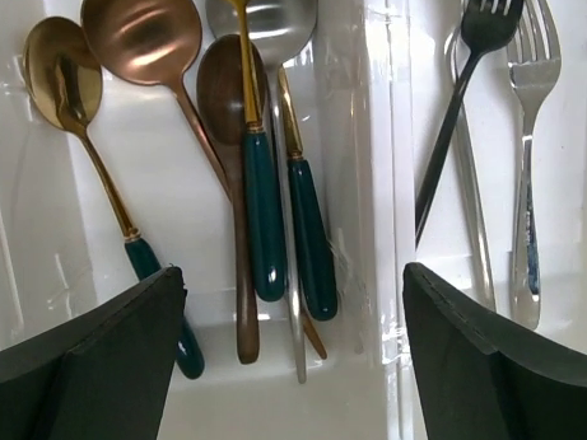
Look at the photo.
| true distance the shared wall at pixel x=385, y=157 to the spot at pixel x=105, y=360 | 108 mm |
| depth reading for the spot at pixel x=194, y=145 | 246 mm |
| estimated depth of the shared wall at pixel x=385, y=157 | 166 mm |
| depth reading for the spot at pixel x=49, y=303 | 207 mm |
| the spot at pixel x=105, y=360 depth from viewpoint | 94 mm |
| the spot at pixel x=122, y=313 camera distance | 106 mm |
